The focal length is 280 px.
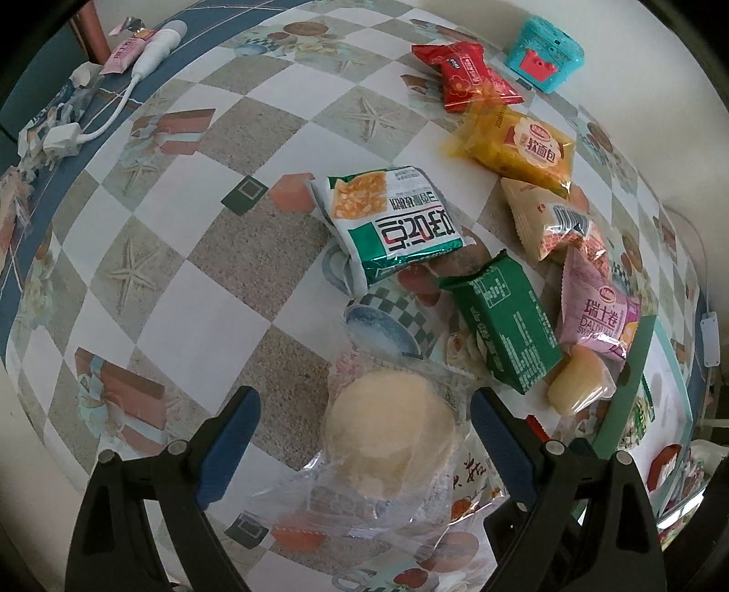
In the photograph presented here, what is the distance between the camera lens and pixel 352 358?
144 millimetres

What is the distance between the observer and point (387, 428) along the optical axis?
10.0 centimetres

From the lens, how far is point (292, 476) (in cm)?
13.1

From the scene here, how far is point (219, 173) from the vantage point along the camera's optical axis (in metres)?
0.147

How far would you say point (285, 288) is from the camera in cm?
14.4

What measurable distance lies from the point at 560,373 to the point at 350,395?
0.154 m

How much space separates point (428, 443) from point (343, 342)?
68 mm

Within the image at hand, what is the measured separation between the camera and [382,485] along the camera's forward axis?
3.68 inches

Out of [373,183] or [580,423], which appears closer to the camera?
[373,183]

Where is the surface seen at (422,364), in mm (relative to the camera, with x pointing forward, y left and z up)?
(149, -32, -28)

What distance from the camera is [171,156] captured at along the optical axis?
143 mm

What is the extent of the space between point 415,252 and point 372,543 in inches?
6.80

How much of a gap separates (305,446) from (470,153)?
0.213m

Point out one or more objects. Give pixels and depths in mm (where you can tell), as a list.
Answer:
- clear wrapper (391, 432)
- green-white pack (396, 218): 128 mm
- red pack (464, 73)
- pink tube (127, 49)

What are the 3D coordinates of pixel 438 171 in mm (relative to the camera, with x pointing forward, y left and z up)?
(167, -51, 96)

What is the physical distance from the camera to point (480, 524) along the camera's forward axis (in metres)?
0.140

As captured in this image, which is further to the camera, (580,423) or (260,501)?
(580,423)

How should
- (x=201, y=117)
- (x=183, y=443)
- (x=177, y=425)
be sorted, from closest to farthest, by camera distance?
1. (x=183, y=443)
2. (x=177, y=425)
3. (x=201, y=117)
